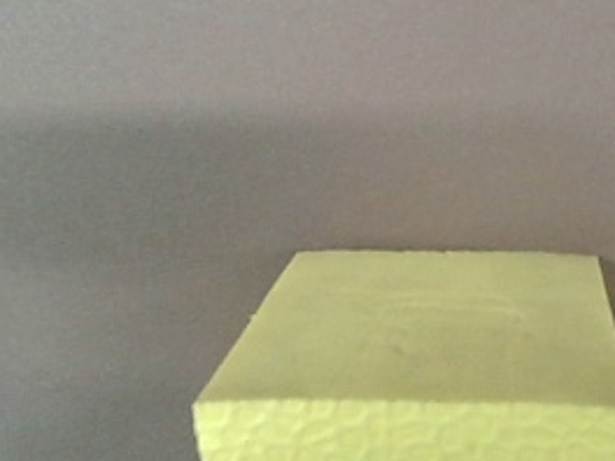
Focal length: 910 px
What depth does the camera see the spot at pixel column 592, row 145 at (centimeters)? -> roughly 16.1 cm
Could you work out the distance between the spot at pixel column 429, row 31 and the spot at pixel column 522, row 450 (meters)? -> roughly 0.081 m
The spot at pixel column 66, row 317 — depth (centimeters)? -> roughly 20.9 cm
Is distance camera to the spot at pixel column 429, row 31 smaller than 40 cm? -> yes
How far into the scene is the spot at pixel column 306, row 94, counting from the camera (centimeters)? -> roughly 17.6 cm
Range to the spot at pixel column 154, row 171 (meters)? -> roughly 0.191 m
